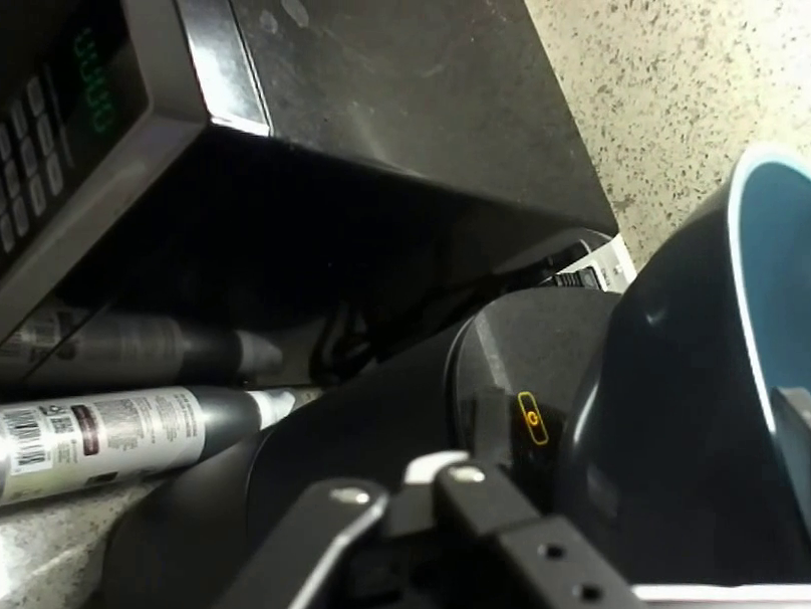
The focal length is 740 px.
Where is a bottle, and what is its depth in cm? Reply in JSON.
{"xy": [104, 439], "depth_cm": 40.9}
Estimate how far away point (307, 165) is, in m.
0.292
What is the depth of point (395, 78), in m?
0.354
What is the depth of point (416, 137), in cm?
34.8
